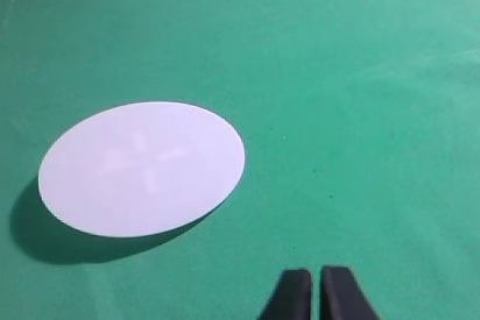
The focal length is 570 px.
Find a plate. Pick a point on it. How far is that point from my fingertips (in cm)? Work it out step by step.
Where the fingertips would meet: at (318, 312), depth ≈ 12.0 cm
Plate: at (143, 166), depth ≈ 34.0 cm
Ahead = object depth − fingertip depth = 34.0 − 12.0 = 22.0 cm
Right of the fingertips ≈ -10.0 cm
Down from the fingertips ≈ -2.8 cm
Distance = √(ahead² + right² + down²) = √(22.0² + (-10.0)² + (-2.8)²) = 24.3 cm
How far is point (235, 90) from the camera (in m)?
0.40
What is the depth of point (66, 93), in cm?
42.6
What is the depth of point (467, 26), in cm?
43.0
